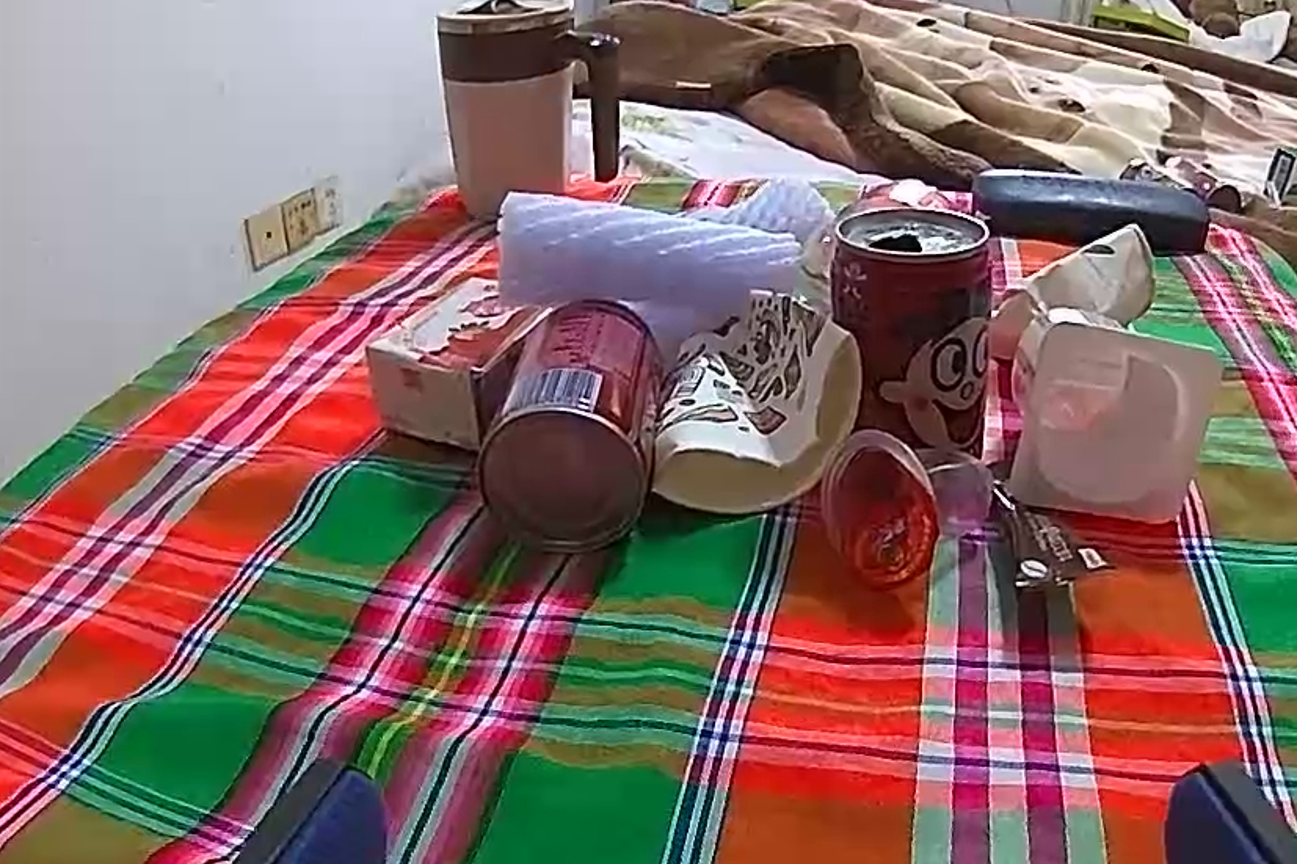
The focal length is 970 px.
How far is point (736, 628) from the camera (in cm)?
25.4
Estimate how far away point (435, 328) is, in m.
0.341
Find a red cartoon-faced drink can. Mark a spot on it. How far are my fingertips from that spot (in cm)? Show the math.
Where the fingertips would meet: pixel (778, 743), depth ≈ 13.1 cm
Red cartoon-faced drink can: pixel (910, 279), depth ≈ 26.7 cm
Forward = object depth - fingertip depth = 26.7 - 13.1 = 13.6 cm
Right of the fingertips ≈ 3.7 cm
Down from the fingertips ≈ -9.5 cm
Total distance = sqrt(forward^2 + right^2 + down^2) = sqrt(13.6^2 + 3.7^2 + (-9.5)^2) = 17.0 cm
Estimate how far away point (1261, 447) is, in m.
0.331
